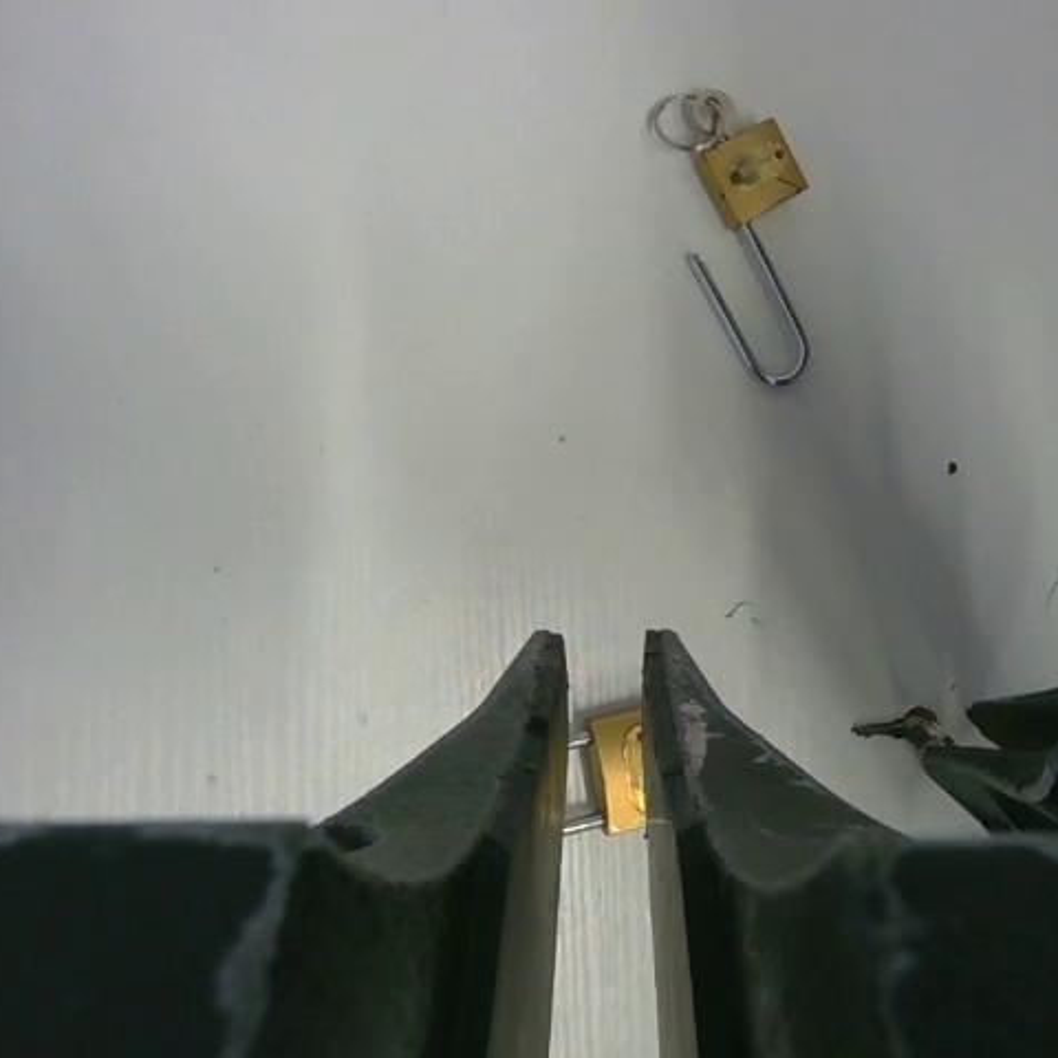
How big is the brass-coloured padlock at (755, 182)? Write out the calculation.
Physical span ≈ 2.7 cm
Endpoints: (732, 135), (769, 210)
Span in pixels = sqrt((769 - 732)^2 + (210 - 135)^2) = 84 px
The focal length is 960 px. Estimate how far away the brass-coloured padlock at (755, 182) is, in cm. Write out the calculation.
Distance = focal length * physical span / span in pixels = 960 * 2.7 / 84 = 30.9 cm
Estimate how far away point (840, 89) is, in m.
0.335
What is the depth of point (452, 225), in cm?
28.7
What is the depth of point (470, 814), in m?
0.082
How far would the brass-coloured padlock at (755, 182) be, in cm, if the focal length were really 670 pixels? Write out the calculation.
Distance = focal length * physical span / span in pixels = 670 * 2.7 / 84 = 21.5 cm
